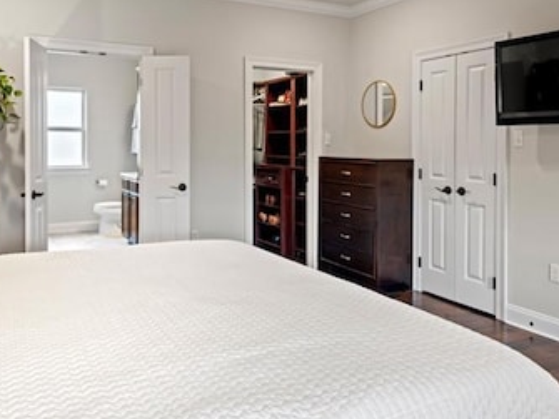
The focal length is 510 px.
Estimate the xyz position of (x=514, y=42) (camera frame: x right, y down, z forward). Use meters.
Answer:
(1.57, -1.13, 3.47)

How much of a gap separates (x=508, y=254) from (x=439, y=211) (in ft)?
2.20

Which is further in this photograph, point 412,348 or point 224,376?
point 412,348

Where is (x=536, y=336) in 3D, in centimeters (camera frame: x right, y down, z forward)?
(171, 83, 374)

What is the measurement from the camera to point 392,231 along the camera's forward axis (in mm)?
4543

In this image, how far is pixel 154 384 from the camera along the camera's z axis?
1077 mm

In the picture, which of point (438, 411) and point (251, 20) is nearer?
point (438, 411)

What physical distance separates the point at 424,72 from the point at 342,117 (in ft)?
3.37

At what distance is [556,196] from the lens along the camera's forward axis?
3572 millimetres

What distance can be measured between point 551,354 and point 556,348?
0.48 feet

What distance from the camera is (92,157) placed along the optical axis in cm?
694

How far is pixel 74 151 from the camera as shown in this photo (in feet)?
22.5

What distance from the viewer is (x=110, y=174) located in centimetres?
710

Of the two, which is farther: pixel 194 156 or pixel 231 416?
pixel 194 156

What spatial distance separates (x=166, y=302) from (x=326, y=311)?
49 centimetres

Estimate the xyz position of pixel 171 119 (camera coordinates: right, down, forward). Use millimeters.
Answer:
(-883, -735, 3974)

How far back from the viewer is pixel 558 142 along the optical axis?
3.52 m

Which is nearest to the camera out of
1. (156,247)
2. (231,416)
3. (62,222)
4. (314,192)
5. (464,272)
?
(231,416)

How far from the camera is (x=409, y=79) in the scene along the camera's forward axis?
4.55 metres

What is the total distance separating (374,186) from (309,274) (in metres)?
2.48

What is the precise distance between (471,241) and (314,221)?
4.80 ft

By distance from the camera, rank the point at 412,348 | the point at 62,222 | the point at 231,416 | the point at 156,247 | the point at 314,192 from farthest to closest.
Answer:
the point at 62,222 > the point at 314,192 > the point at 156,247 > the point at 412,348 > the point at 231,416

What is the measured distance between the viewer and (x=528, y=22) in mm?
3603
